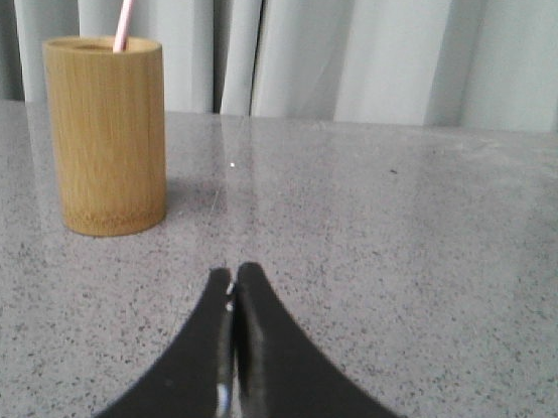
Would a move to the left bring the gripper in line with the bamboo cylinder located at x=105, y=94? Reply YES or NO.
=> YES
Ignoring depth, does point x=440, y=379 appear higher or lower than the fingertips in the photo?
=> Lower.
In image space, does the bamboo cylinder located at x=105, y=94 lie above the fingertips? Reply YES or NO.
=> YES.
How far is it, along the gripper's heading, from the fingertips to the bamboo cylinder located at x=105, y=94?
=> Approx. 20.9 centimeters.
